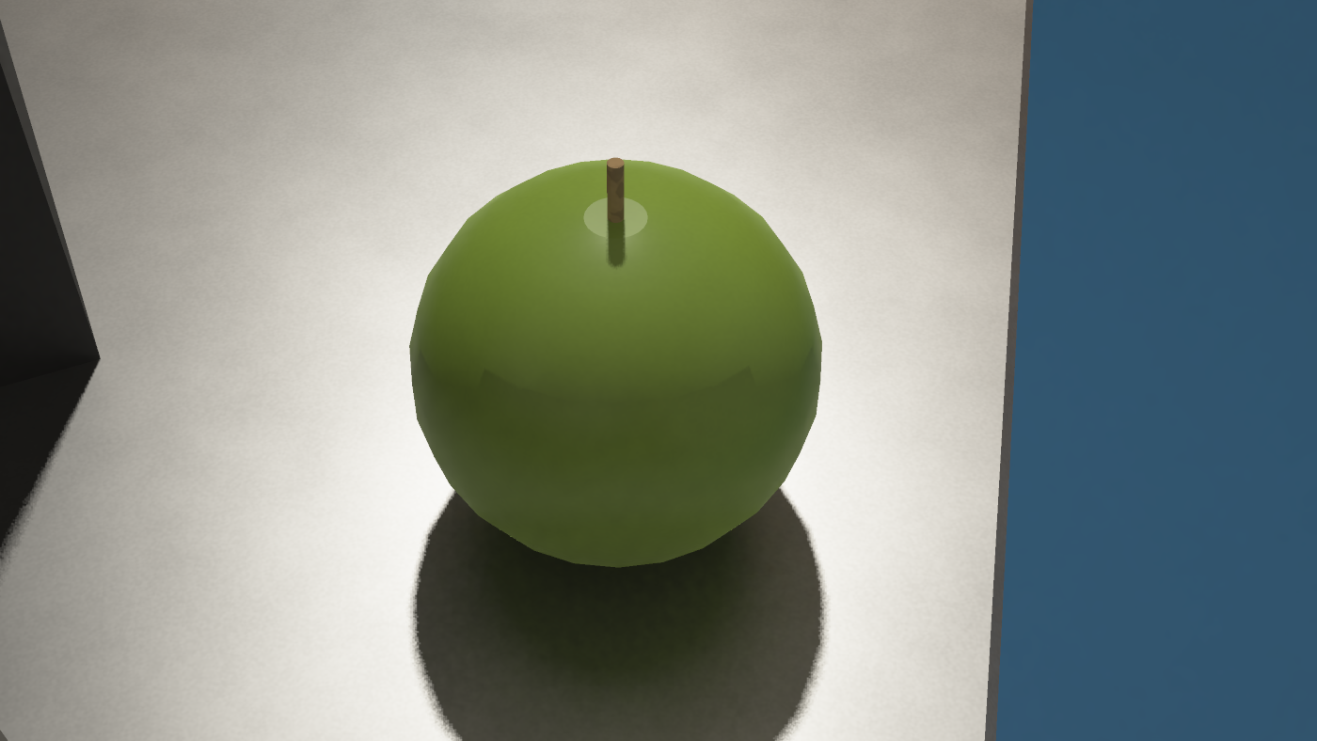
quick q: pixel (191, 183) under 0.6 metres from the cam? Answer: Yes.
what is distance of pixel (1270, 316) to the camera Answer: Around 1.494 metres.
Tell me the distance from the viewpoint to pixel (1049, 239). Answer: Around 1.567 metres.
